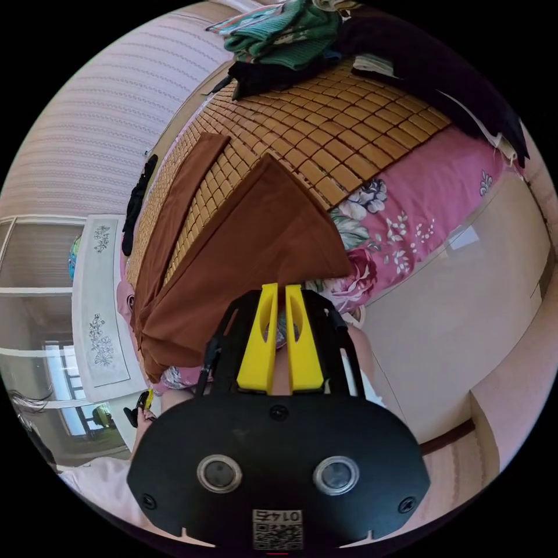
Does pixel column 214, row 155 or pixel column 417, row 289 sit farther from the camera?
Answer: pixel column 417, row 289
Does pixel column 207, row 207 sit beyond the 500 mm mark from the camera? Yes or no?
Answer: no
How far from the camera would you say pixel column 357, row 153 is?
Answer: 139 mm
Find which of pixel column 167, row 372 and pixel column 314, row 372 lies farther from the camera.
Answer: pixel column 167, row 372
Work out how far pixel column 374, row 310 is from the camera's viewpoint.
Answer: 582 mm
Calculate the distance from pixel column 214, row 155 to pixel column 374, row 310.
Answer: 720 mm
